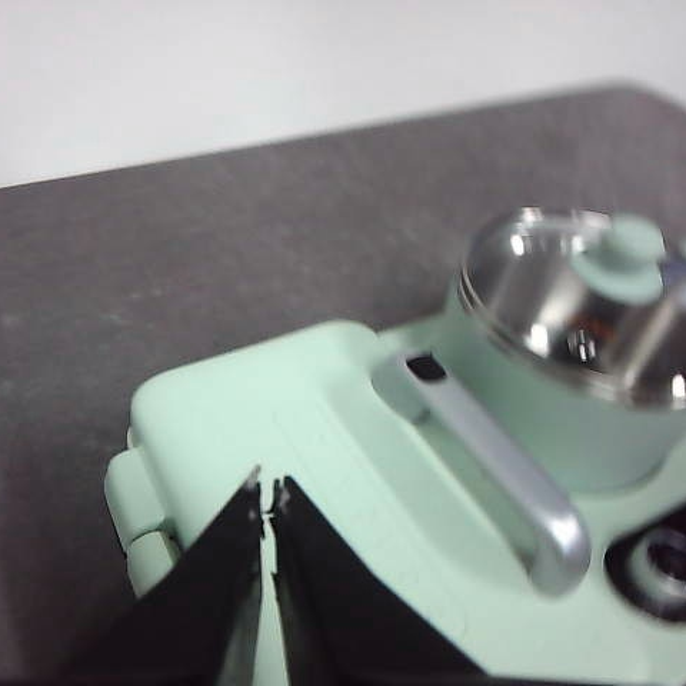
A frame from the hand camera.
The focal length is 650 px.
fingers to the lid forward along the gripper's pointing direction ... 9.6 inches
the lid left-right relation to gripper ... Right
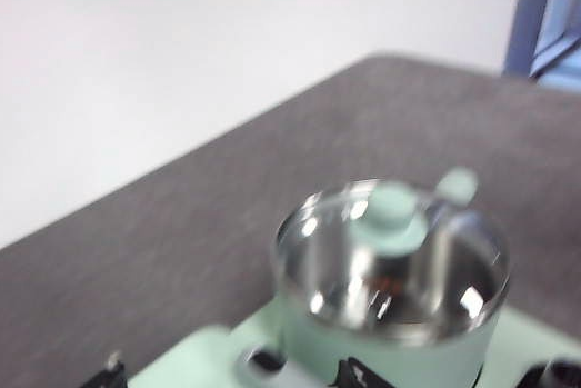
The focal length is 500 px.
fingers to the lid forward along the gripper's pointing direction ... 8.4 inches
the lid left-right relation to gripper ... Right
